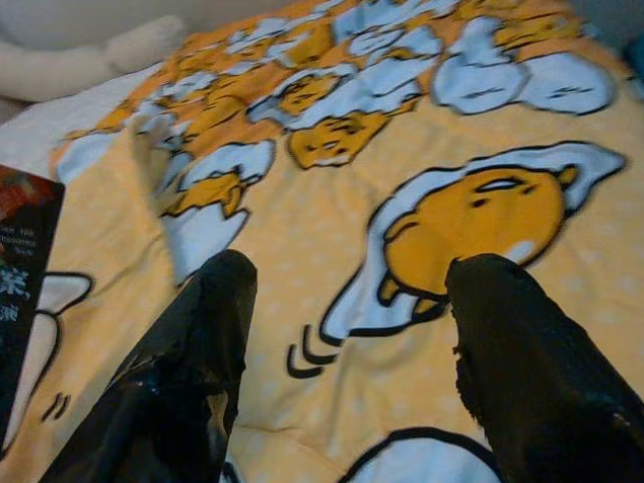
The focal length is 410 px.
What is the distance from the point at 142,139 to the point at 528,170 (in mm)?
441

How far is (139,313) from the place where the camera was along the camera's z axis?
0.356 metres

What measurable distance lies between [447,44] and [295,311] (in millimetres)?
480

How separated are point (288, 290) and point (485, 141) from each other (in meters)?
0.231

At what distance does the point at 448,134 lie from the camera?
41.5 cm

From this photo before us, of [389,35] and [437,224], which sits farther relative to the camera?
[389,35]

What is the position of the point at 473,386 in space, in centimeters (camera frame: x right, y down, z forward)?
(3.2, 3.1, 8.8)

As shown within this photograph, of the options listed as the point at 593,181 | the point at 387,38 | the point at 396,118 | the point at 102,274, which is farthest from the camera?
the point at 387,38

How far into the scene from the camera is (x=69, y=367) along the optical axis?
32.9 centimetres

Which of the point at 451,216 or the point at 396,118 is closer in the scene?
the point at 451,216

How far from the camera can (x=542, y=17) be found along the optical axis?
58.0cm

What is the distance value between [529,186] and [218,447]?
0.321 metres

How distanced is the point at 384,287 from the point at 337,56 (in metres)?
0.562

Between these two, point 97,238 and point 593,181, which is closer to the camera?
point 593,181

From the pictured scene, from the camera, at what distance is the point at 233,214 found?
0.443 meters

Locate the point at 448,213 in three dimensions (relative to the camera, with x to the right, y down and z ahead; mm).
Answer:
(102, -23, 332)

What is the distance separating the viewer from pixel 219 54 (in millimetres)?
1036

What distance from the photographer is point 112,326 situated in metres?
0.351

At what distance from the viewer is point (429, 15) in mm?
720

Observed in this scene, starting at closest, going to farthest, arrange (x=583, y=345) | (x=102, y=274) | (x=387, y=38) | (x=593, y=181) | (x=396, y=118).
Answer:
1. (x=583, y=345)
2. (x=593, y=181)
3. (x=102, y=274)
4. (x=396, y=118)
5. (x=387, y=38)

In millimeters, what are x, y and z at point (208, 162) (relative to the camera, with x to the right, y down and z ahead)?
(-152, -105, 549)

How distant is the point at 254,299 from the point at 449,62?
1.754 feet

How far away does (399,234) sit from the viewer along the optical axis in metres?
0.334
